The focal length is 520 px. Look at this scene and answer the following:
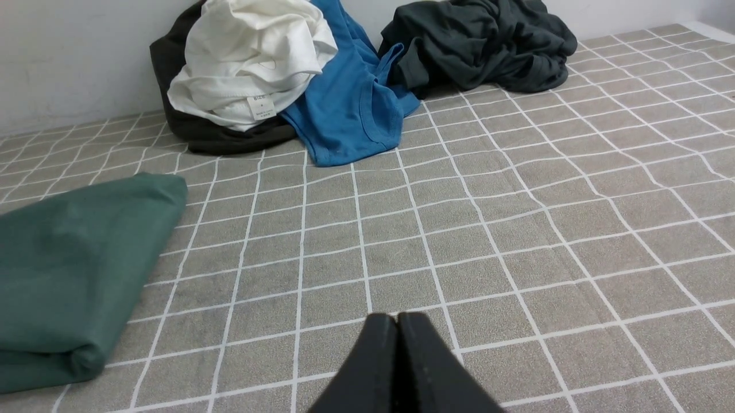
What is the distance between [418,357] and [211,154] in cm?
54.0

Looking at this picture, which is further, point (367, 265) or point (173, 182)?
point (173, 182)

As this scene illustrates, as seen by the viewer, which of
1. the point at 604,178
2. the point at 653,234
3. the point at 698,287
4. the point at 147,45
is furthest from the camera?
the point at 147,45

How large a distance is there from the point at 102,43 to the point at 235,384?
23.33 inches

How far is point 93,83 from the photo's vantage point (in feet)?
2.408

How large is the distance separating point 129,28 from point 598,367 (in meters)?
0.697

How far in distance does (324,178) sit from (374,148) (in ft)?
0.215

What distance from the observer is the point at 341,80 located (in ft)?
1.957

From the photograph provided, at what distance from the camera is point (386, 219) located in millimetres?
429

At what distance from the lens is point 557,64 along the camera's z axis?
611mm

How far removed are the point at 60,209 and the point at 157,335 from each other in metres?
0.153

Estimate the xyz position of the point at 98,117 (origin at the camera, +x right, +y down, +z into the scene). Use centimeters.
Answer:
(-40.7, -14.4, 76.1)

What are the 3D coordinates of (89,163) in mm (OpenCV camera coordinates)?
(-342, -62, 620)

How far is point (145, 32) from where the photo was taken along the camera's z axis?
0.702 m

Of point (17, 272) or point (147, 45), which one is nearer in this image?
point (17, 272)

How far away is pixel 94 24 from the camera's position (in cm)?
69.2

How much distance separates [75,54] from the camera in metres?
0.712

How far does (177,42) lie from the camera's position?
0.670 m

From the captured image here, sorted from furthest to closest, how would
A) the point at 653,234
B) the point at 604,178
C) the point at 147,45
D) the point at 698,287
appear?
the point at 147,45, the point at 604,178, the point at 653,234, the point at 698,287

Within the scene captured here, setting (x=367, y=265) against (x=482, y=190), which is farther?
(x=482, y=190)

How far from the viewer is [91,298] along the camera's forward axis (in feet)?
1.122

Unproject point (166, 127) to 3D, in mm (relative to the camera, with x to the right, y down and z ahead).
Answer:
(-277, -116, 684)

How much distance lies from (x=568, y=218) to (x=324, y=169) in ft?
0.776
